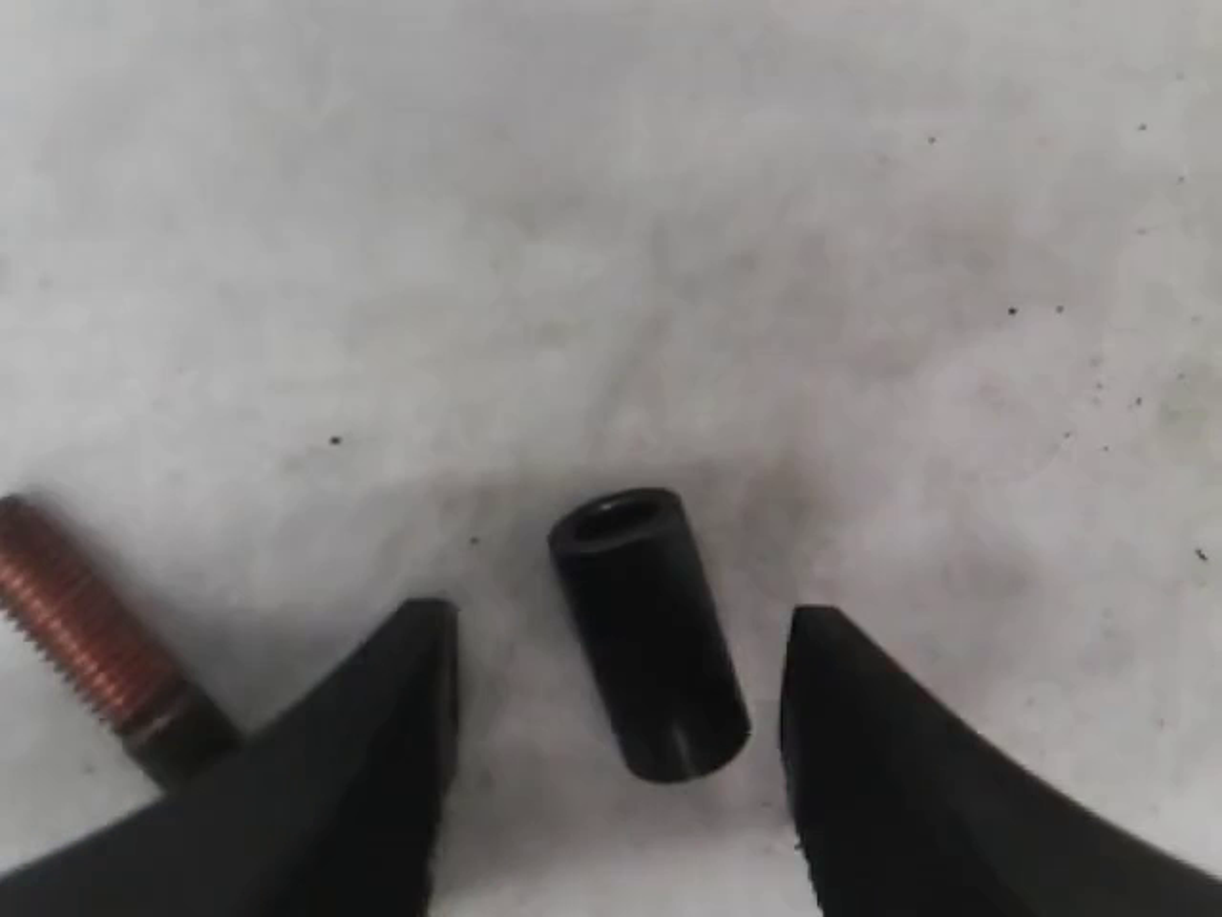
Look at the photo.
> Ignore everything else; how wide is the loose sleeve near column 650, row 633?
1.7 cm
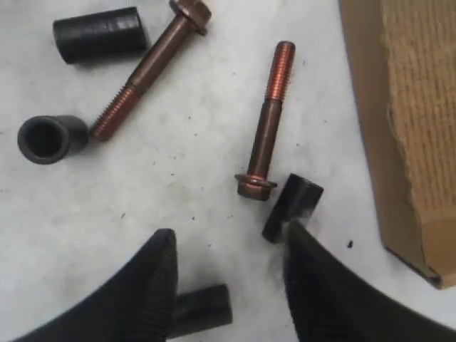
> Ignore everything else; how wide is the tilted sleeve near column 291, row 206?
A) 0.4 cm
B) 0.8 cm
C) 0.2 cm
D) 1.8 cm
D
